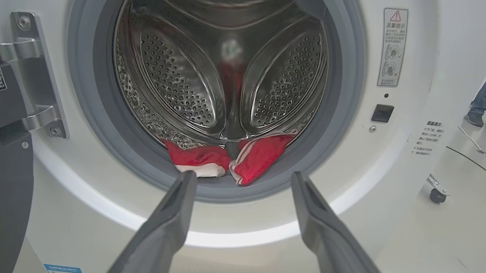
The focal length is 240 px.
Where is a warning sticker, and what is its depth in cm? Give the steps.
Location: (396, 15)
Opposite edges: (389, 86), (396, 8)
Size in pixels = sqrt((396 - 389)**2 + (86 - 8)**2) = 78 px
Actual size ~ 7.6 cm
Distance = focal length * actual size / size in pixels = 240 * 7.6 / 78 = 23.4 cm
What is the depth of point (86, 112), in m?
0.262
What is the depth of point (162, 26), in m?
0.519
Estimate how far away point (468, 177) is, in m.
1.137
